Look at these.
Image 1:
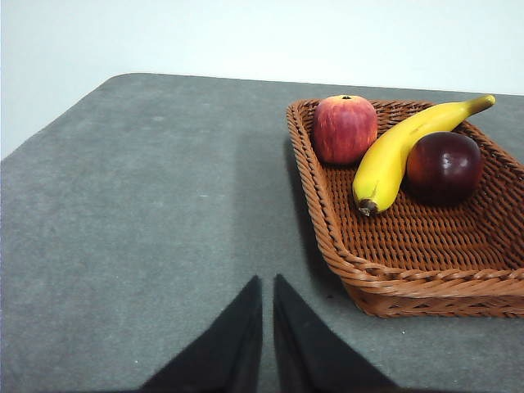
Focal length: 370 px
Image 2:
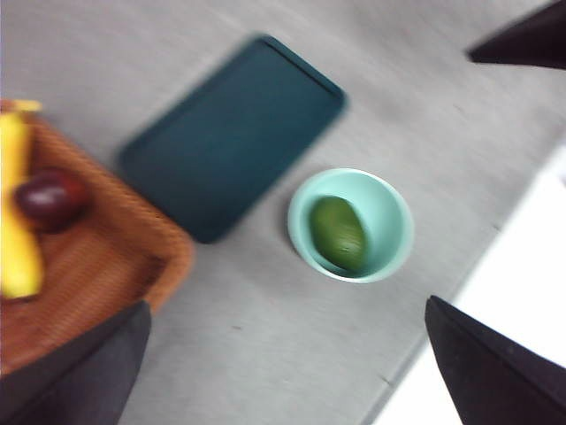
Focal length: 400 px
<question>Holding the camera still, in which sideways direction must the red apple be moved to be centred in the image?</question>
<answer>right</answer>
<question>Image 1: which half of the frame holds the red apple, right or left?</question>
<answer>right</answer>
